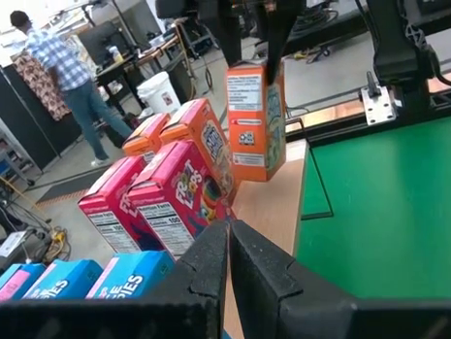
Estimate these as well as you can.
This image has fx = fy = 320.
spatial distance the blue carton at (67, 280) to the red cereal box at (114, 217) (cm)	10
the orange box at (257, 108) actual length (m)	0.12
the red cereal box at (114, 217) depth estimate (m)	0.29
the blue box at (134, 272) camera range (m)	0.17
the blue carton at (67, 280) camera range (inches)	8
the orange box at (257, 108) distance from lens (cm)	31
